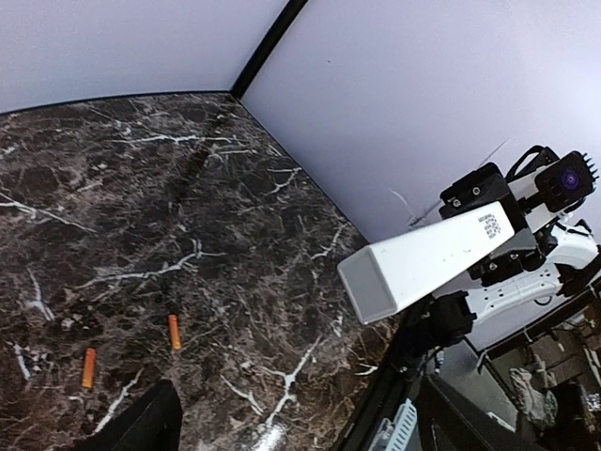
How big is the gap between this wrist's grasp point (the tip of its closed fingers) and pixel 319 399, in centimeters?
37.3

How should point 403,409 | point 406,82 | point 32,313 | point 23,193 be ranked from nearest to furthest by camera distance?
point 32,313 → point 23,193 → point 403,409 → point 406,82

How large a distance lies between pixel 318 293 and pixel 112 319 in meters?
0.34

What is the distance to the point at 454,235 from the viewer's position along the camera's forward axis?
15.3 centimetres

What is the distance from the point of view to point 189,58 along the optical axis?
2.120 feet

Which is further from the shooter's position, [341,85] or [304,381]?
[341,85]

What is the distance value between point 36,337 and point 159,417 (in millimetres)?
298

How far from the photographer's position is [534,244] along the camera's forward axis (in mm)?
211

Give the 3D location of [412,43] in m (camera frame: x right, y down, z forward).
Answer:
(0.269, -0.410, 0.609)

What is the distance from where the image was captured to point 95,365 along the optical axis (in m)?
0.28

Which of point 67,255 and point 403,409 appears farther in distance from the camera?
point 403,409

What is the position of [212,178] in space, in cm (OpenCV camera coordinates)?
(-14.4, -8.6, 56.8)

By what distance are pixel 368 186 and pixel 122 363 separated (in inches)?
25.96

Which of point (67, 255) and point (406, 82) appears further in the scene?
point (406, 82)

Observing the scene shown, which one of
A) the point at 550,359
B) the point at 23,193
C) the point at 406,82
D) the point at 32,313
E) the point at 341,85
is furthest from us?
the point at 550,359

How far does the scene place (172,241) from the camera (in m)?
0.44

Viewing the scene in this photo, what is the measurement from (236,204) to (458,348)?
2.078 feet

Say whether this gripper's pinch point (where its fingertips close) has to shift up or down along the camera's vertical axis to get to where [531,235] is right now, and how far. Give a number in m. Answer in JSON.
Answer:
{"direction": "up", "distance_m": 0.047}

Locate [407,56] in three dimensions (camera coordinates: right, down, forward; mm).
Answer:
(258, -382, 627)

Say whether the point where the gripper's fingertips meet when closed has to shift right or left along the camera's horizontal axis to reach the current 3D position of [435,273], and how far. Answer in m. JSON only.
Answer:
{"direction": "right", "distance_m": 0.060}

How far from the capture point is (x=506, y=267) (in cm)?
22.8

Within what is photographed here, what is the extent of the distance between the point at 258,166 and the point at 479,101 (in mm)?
502

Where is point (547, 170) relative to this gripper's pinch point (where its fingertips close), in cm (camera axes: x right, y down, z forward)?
(20.4, -10.0, 10.9)

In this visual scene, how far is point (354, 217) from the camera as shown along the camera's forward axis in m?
0.83

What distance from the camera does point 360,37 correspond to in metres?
0.67

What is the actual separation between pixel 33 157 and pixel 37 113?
0.11 m

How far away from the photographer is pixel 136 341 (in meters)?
0.32
